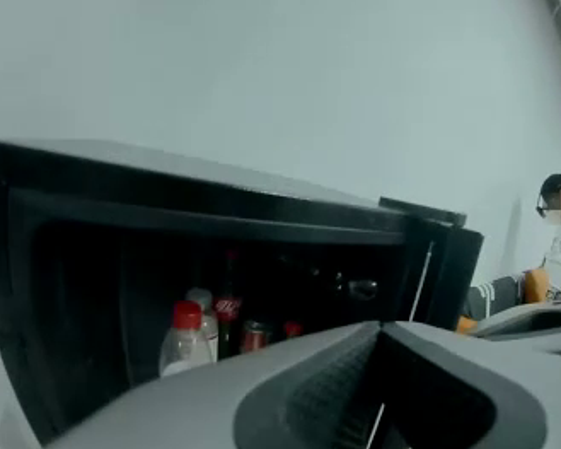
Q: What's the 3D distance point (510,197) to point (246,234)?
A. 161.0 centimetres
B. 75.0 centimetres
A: A.
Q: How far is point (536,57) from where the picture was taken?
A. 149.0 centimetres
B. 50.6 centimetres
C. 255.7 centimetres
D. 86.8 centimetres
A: D.
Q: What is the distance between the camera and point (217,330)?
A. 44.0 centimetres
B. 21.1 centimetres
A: A.
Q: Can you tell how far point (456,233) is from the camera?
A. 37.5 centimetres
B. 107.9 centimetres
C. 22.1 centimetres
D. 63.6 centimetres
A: C.
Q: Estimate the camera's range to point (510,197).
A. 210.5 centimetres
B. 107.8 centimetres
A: B.
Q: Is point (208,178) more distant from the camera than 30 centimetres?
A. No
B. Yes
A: A.
